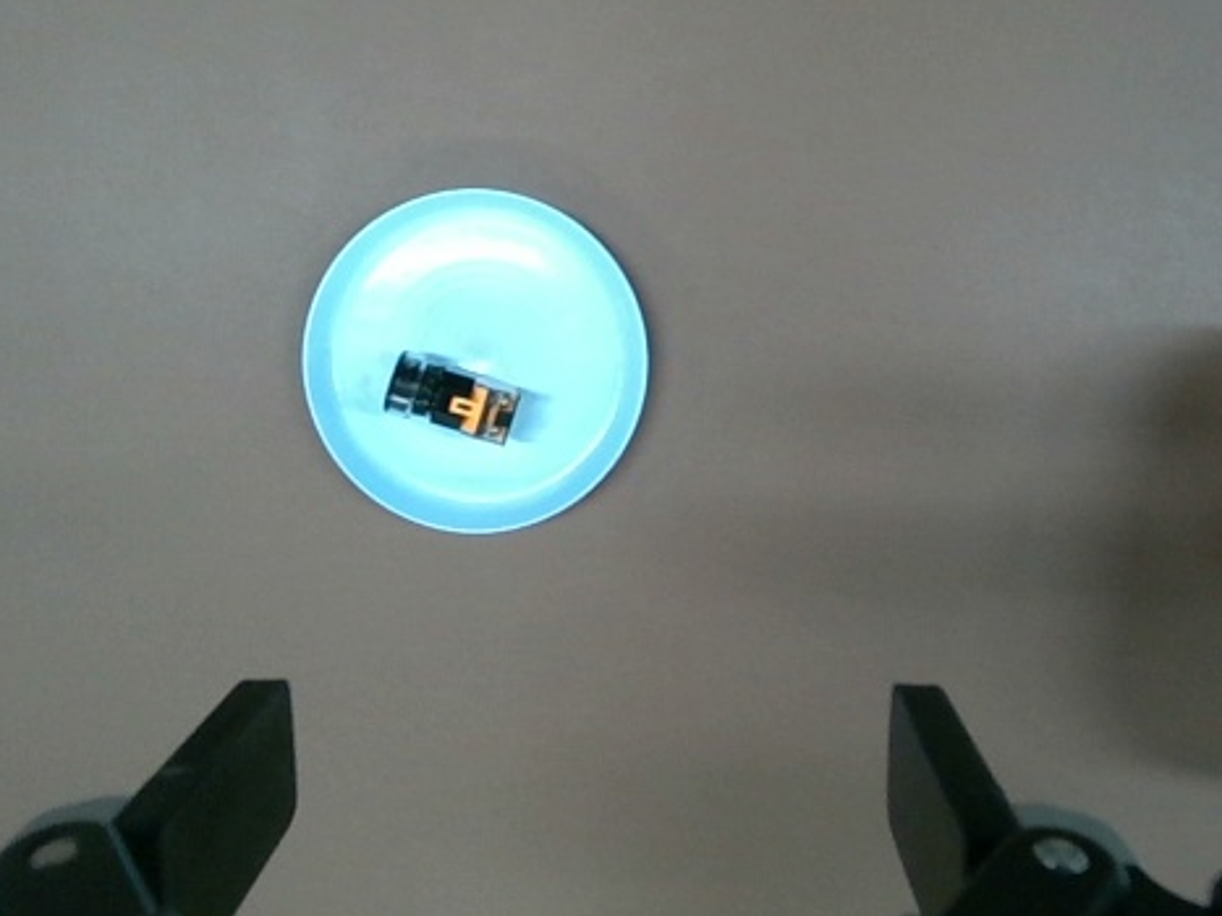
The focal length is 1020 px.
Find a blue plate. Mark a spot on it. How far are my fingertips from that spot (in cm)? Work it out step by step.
Where the fingertips would meet: at (590, 740), depth ~ 16.4 cm
Blue plate: at (485, 281), depth ~ 55.8 cm
Ahead = object depth - fingertip depth = 55.8 - 16.4 = 39.4 cm
Right of the fingertips ~ -8.3 cm
Down from the fingertips ~ -10.4 cm
Distance = sqrt(ahead**2 + right**2 + down**2) = sqrt(39.4**2 + (-8.3)**2 + (-10.4)**2) = 41.6 cm
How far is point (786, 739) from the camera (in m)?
0.575
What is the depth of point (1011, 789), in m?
0.577
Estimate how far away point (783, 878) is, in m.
0.579
